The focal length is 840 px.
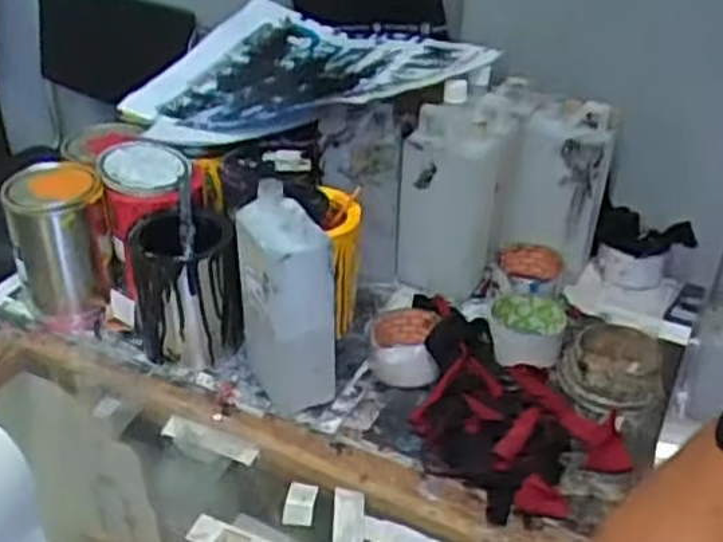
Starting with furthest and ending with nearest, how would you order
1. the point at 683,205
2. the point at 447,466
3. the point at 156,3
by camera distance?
1. the point at 156,3
2. the point at 683,205
3. the point at 447,466

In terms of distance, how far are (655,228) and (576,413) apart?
13.44 inches

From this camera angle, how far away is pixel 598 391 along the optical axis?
2.766ft

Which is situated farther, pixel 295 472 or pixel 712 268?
pixel 712 268

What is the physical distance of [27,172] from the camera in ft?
2.91

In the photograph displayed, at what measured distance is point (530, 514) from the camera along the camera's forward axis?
0.73 m

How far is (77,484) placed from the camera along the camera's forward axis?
0.98 meters

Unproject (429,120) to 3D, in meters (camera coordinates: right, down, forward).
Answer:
(0.075, -0.166, 0.922)

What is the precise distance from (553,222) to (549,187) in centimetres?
6.5

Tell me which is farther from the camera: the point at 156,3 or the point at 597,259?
the point at 156,3

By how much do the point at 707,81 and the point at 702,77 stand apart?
0.02 metres

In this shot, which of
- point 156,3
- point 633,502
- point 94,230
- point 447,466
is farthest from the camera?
point 156,3

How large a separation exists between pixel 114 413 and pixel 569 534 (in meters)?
0.44

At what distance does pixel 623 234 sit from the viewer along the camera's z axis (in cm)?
104.5

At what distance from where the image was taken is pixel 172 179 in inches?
34.19

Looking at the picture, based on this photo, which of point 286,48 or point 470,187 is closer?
point 470,187

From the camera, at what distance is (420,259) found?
1.06 m

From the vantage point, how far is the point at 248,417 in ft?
2.69

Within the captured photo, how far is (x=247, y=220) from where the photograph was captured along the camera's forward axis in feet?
2.47

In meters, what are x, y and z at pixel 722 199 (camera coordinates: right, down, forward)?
(0.521, -0.104, 1.234)

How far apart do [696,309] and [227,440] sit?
578 millimetres

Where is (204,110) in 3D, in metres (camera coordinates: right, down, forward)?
(-0.193, -0.197, 1.020)

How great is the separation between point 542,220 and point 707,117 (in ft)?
0.99
